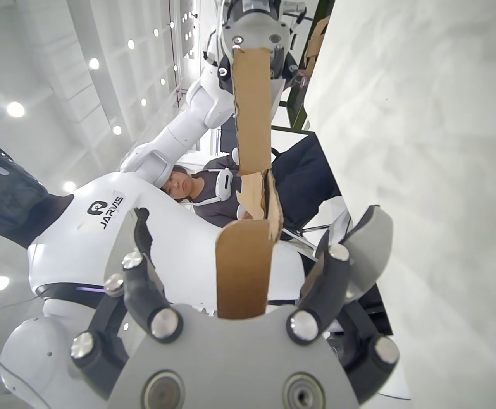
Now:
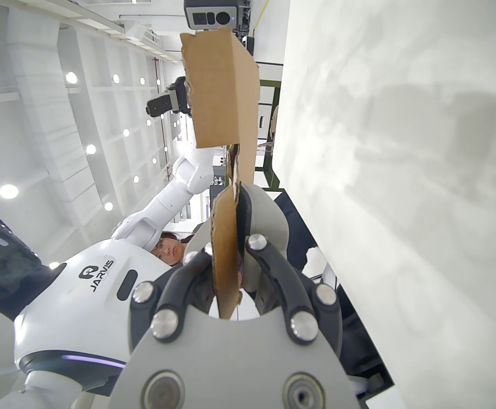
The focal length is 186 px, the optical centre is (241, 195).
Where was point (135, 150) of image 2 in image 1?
[142, 68]
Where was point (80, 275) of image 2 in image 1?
[89, 211]
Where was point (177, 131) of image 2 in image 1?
[189, 46]
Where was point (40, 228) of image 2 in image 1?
[52, 148]
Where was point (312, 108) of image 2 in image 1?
[384, 29]
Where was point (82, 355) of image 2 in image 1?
[97, 287]
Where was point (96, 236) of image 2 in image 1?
[107, 160]
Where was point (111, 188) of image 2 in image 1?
[118, 110]
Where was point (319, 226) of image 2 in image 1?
[352, 187]
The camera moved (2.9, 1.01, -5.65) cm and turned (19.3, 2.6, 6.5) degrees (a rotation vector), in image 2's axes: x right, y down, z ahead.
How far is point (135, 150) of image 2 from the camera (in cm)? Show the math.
In image 1: (142, 68)
Lens distortion: too large to triangulate
Depth by eye ≈ 595.9 cm
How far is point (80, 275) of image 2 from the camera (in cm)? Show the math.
In image 1: (89, 211)
Lens distortion: too large to triangulate
Depth by eye ≈ 34.4 cm
